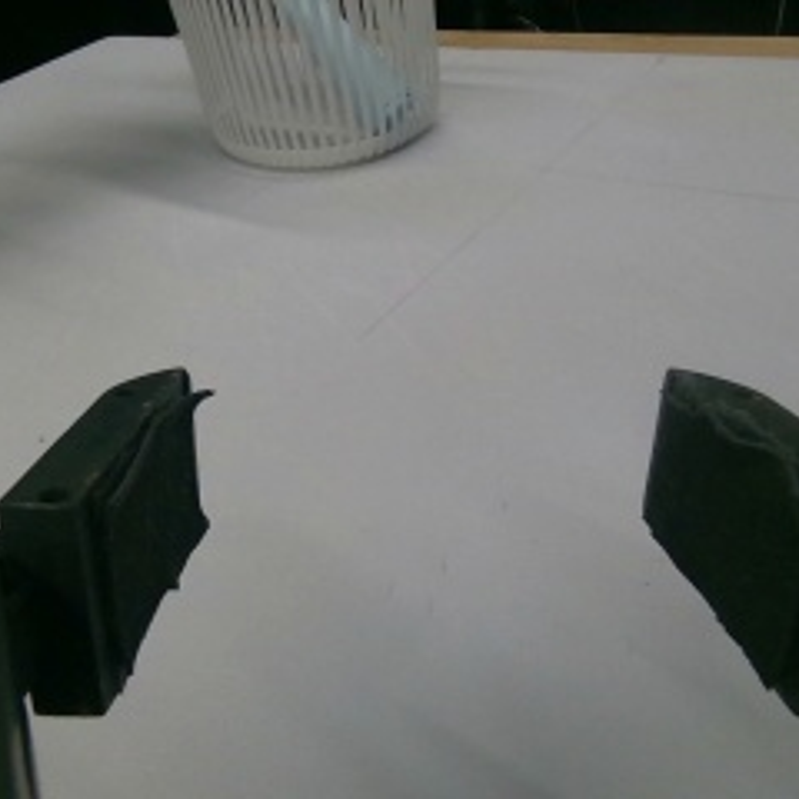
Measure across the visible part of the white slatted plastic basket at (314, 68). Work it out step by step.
Actual size ≈ 11.8 cm
Edges: (198, 84), (437, 84)
Size in pixels = 437 − 198 = 239 px
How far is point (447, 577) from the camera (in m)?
0.17
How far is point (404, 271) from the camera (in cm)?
26.9
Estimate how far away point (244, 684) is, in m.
0.15
